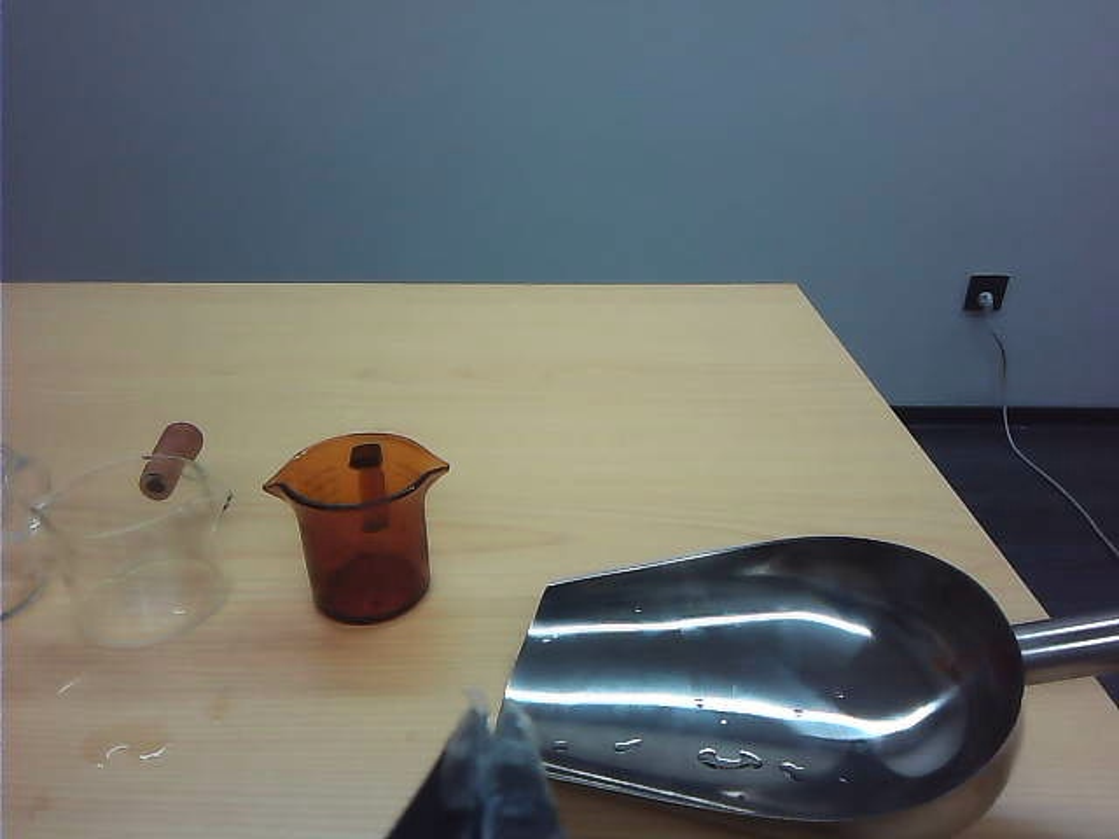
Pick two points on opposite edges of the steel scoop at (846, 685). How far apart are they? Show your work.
True size ≈ 16.2 cm
Edge pixels: (526, 634), (1020, 713)
Apparent size = sqrt((1020 - 526)^2 + (713 - 634)^2) = 500 px
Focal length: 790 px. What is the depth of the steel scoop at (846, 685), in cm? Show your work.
Distance = focal length * true size / apparent size = 790 * 16.2 / 500 = 25.6 cm
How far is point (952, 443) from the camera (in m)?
1.99
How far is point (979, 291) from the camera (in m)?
1.88
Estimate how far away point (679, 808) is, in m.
0.24
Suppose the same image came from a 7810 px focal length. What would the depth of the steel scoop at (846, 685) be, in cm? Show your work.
Distance = focal length * true size / apparent size = 7810 * 16.2 / 500 = 253.0 cm
